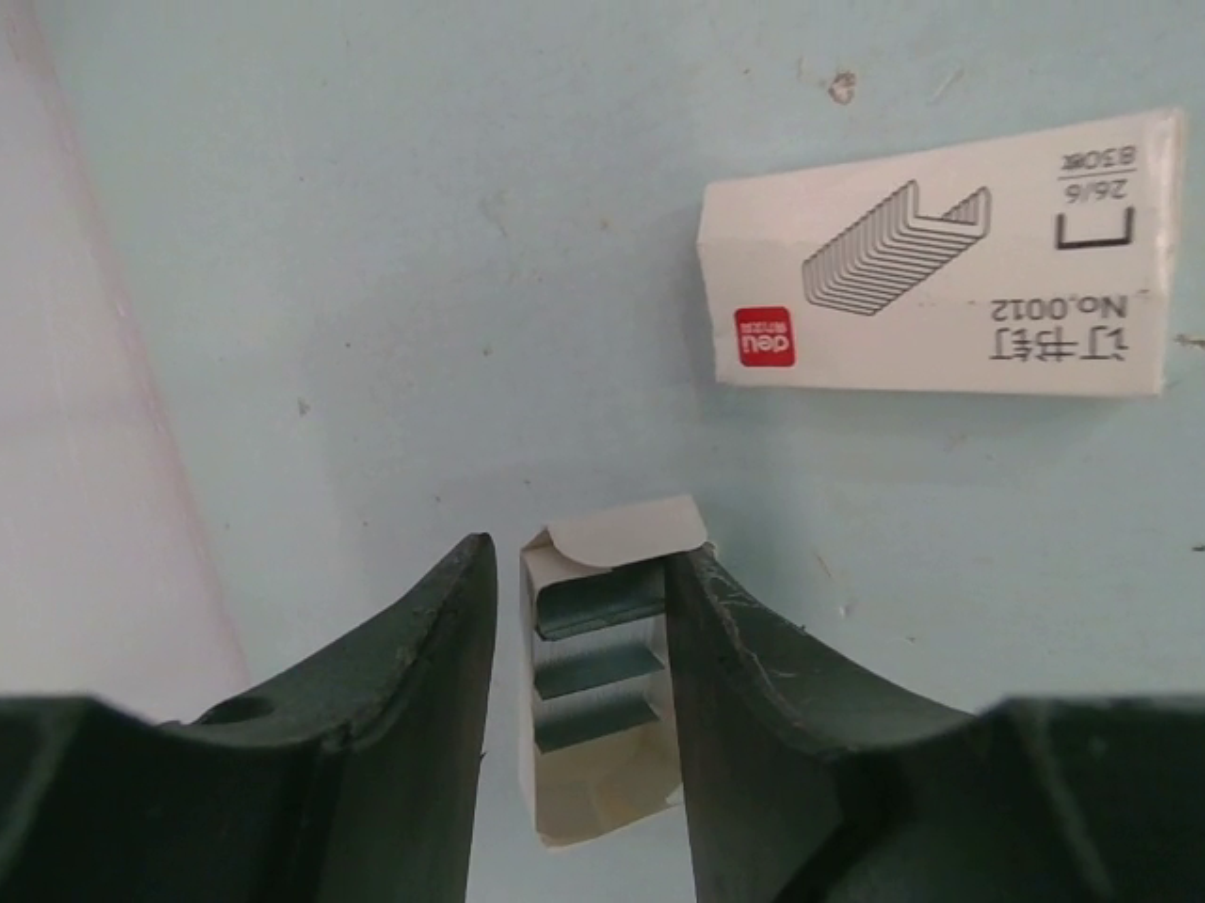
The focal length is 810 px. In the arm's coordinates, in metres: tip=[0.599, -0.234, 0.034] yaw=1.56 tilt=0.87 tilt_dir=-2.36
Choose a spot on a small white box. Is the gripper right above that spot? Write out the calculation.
Small white box: at (957, 268)
Spot straight below the gripper: (579, 550)
Error right in the picture ≈ 0.061 m
Error up in the picture ≈ 0.055 m
Picture right, in the arm's axes = (cos(yaw), sin(yaw)) = (cos(1.56), sin(1.56)) = (0.011, 1.000)
Picture up, in the arm's axes = (-sin(yaw), cos(yaw)) = (-1.000, 0.011)
Move = error right × picture right + error up × picture up = 0.061 × (0.011, 1.000) + 0.055 × (-1.000, 0.011) = (-0.054, 0.062) m
Goal = tip + move = (0.599, -0.234) + (-0.054, 0.062) = (0.545, -0.172) m
Length of the move = √((-0.054)² + 0.062²) = 0.082 m
Lined up (within 0.02 m)? 0.082 ≥ 0.02, so no
